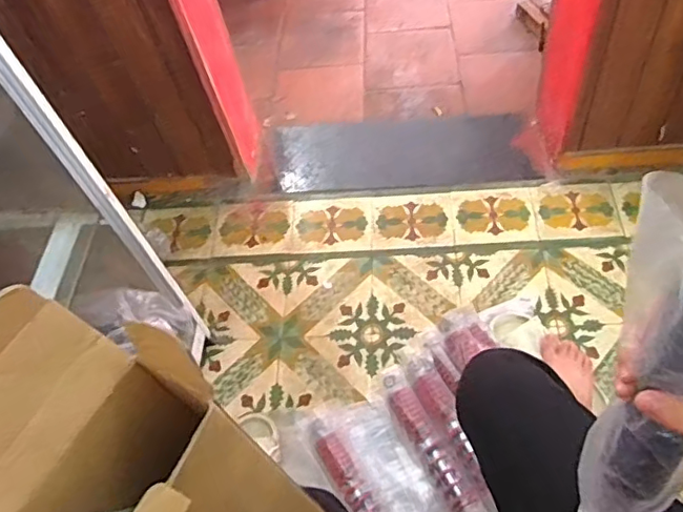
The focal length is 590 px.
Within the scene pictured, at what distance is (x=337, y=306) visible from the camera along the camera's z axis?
4.410ft

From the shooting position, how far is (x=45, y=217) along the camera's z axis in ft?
3.171

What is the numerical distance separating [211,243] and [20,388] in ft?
3.988

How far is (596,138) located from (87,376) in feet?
4.266

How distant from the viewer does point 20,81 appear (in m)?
0.726

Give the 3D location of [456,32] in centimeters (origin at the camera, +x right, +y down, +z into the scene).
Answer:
(38.7, -75.3, 190.1)

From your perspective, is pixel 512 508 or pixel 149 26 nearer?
pixel 512 508

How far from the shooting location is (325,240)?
4.740 feet

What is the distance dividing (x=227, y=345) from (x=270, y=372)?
0.117m

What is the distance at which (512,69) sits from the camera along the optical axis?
5.600 feet

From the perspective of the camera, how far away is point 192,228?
4.969 ft

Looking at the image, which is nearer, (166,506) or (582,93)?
(166,506)

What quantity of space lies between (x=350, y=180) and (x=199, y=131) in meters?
0.400

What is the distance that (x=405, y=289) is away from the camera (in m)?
1.338

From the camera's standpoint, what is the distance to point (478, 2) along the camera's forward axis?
1963mm

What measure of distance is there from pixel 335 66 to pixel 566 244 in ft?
3.248

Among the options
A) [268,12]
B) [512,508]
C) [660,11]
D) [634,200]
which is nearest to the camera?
[512,508]

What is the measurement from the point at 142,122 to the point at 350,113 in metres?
0.598

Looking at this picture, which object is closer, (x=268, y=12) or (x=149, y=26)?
(x=149, y=26)

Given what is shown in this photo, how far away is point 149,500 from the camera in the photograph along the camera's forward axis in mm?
263

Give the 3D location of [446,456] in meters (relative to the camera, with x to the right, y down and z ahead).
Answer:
(0.193, 0.364, 1.103)

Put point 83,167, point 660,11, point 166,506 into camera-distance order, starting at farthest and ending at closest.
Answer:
point 660,11 > point 83,167 > point 166,506

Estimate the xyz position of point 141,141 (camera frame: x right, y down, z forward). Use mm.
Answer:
(-470, -273, 1402)
